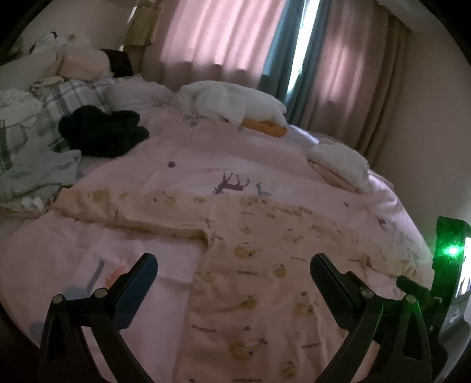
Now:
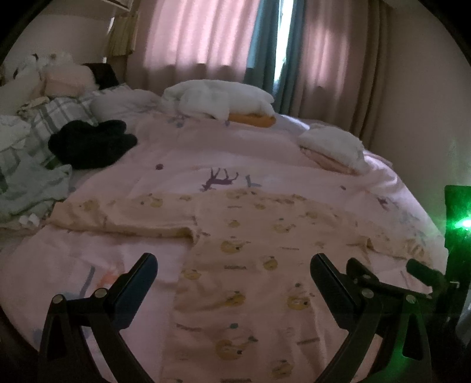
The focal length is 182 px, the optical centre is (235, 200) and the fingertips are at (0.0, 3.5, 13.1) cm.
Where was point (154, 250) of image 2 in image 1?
[168, 249]
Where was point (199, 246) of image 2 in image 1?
[214, 249]
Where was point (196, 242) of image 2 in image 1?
[211, 245]
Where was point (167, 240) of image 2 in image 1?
[180, 240]
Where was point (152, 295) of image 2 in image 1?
[170, 296]
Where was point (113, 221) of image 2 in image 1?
[125, 216]
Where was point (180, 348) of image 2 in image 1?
[197, 348]
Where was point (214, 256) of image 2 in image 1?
[228, 260]
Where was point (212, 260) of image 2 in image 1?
[227, 264]
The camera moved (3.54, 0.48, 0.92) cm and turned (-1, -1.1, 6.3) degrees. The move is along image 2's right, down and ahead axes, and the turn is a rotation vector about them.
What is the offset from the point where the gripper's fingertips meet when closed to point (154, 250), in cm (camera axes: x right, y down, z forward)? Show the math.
Match in image 1: (168, 249)
Lens distortion: too large to triangulate
Depth by eye ≈ 24.9 cm
Right of the camera ≈ -12.2 cm
Down from the camera ≈ 7.5 cm
Offset = (right, down, depth) - fingertips = (-12.2, 7.5, 24.9) - (0.0, 3.5, 13.1) = (-12.2, 4.0, 11.8) cm
Would closing now pinch that exact spot? no
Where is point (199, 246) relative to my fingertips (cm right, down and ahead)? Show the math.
Match in image 1: (214, 249)
Lens distortion: small
Without the rotation = (214, 249) rotated by (1, 1.1, -6.3) degrees = (223, 247)
Shift in x = 223 - 199 = 24 px
Pixels from centre = 223 - 235 = -12 px
Depth = (focal length * move right - pixels from centre * move ahead) / shift = (182 * 3.54 - (-12) * 0.92) / 24 = (644.28 - (-11.04)) / 24 = 655.32 / 24 = 27.3 cm
Right of the camera ≈ -5.7 cm
Down from the camera ≈ 7.1 cm
Offset = (right, down, depth) - fingertips = (-5.7, 7.1, 27.3) - (0.0, 3.5, 13.1) = (-5.7, 3.6, 14.2) cm
Would closing now pinch that exact spot? no
